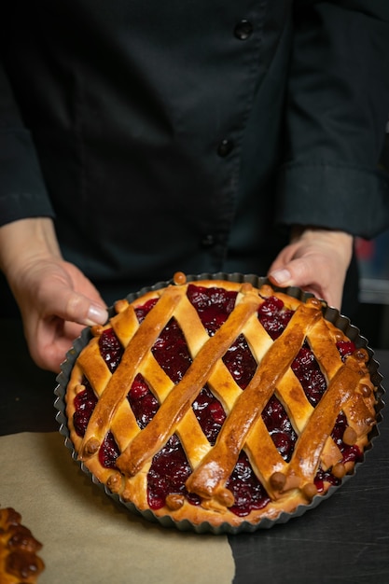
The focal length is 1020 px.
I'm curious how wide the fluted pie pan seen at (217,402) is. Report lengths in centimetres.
around 26.5cm
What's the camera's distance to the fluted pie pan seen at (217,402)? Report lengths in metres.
around 0.838m
